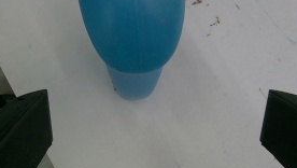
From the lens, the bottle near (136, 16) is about 107 millimeters away.
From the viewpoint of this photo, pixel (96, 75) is 260 millimeters away.
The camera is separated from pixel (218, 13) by 282 millimeters.
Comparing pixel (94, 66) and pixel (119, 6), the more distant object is pixel (94, 66).
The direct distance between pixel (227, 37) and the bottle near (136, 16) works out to 198 millimeters.
